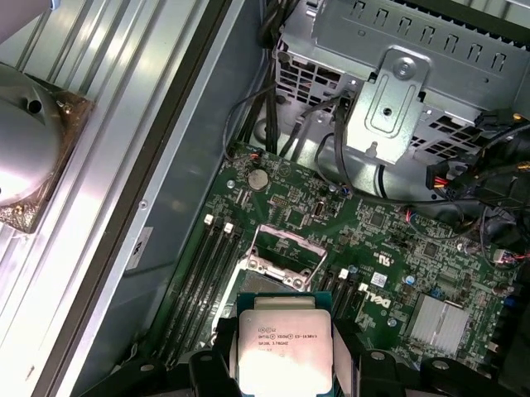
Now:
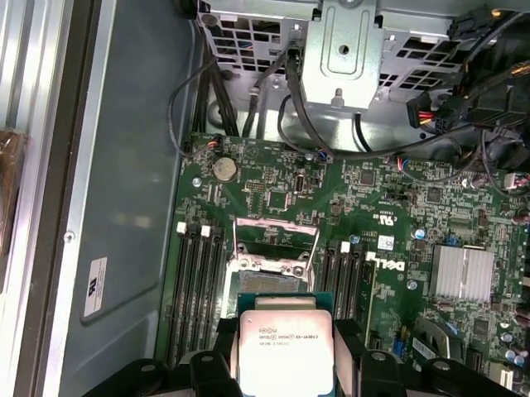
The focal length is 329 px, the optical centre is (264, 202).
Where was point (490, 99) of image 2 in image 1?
[496, 184]
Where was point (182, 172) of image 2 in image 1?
[220, 172]
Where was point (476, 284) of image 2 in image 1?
[447, 337]
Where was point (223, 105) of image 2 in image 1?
[270, 124]
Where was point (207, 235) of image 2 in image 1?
[228, 231]
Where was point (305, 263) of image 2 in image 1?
[306, 278]
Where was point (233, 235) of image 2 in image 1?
[252, 237]
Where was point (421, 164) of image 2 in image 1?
[427, 220]
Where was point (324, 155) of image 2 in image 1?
[346, 190]
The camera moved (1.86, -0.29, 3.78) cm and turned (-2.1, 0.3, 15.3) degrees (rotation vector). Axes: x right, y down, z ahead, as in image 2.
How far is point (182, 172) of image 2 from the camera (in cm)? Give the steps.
Match in image 1: (220, 172)
Lens distortion: small
With the camera's turn undone = (220, 172) rotated by (2.1, -0.3, -15.3) degrees = (210, 173)
Disparity in x = 210 − 182 = 28 px
Pixels from centre = 210 − 264 = -54 px
Depth = (focal length × move right − pixels from centre × move ahead) / disparity = (329 × 1.86 − (-54) × 3.78) / 28 = (611.94 − (-204.12)) / 28 = 816.06 / 28 = 29.1 cm
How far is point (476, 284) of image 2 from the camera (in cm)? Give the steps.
Match in image 1: (447, 337)
Lens distortion: small
With the camera's turn undone = (447, 337) rotated by (2.1, -0.3, -15.3) degrees = (470, 271)
Disparity in y = 271 − 284 = -13 px
Pixels from centre = 271 − 202 = 69 px
Depth = (focal length × move down − pixels from centre × move ahead) / disparity = (329 × (-0.29) − 69 × 3.78) / (-13) = (-95.41 − 260.82) / (-13) = -356.23 / (-13) = 27.4 cm
